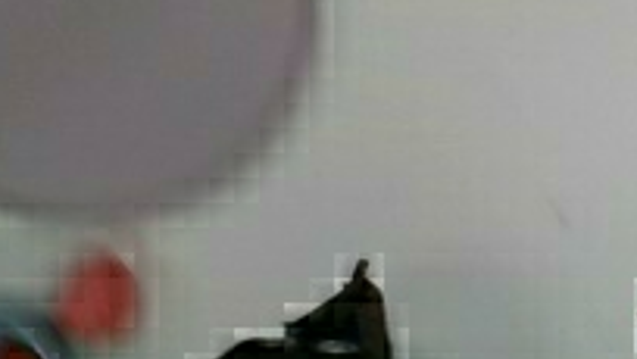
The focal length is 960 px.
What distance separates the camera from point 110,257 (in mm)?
530

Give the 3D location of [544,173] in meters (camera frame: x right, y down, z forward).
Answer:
(0.126, -0.003, 0.532)

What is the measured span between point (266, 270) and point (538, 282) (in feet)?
0.49

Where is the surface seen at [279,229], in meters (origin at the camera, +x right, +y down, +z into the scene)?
(-0.021, 0.027, 0.531)

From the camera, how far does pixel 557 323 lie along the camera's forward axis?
53.1cm

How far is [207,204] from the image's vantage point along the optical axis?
0.53 meters

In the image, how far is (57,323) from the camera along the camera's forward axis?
20.83 inches

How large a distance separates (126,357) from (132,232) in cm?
6.7

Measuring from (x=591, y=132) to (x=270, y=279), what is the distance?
0.20 metres

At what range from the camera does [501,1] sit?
0.53 meters

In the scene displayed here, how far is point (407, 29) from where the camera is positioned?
53.3cm

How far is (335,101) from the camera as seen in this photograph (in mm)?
532

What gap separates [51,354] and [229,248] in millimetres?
110

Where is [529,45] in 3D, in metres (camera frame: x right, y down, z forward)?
(0.118, -0.075, 0.534)

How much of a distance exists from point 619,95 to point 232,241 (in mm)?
230

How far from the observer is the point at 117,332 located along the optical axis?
1.732ft

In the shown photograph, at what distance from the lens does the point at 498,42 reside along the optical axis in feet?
1.75

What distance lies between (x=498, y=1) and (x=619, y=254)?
0.16 metres
